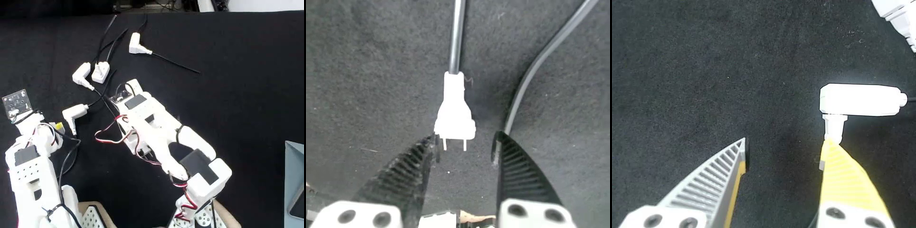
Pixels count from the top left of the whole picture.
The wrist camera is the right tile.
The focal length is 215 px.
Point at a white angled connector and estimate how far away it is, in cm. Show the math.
Pixel: (860, 100)
Edges: (823, 113), (893, 115)
Size in the image = √((893 − 823)² + (115 − 113)²) = 70 px
Actual size ≈ 4.7 cm
Depth = focal length × actual size / size in the image = 215 × 4.7 / 70 = 14.4 cm
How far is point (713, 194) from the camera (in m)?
0.09
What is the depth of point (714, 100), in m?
0.17
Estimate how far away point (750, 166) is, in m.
0.17
